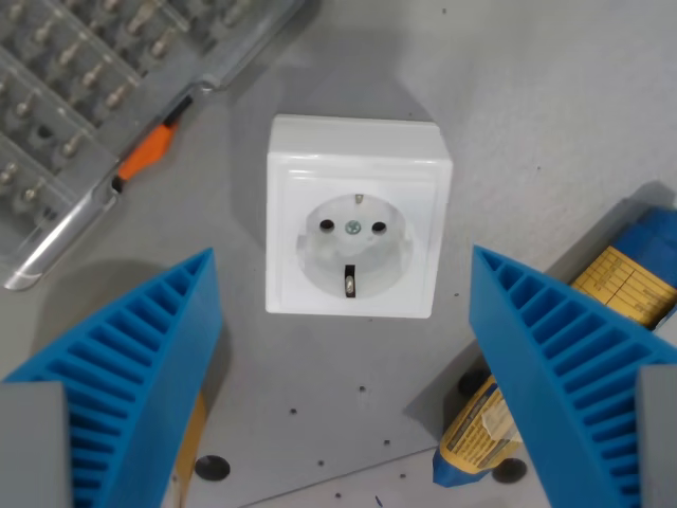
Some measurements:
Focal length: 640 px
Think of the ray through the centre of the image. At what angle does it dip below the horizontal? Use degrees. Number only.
63
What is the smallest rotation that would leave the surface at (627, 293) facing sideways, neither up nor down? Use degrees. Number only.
42
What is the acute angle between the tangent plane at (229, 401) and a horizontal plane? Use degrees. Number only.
0
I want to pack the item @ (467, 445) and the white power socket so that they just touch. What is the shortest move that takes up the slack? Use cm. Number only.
6.6
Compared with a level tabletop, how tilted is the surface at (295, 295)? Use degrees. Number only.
4
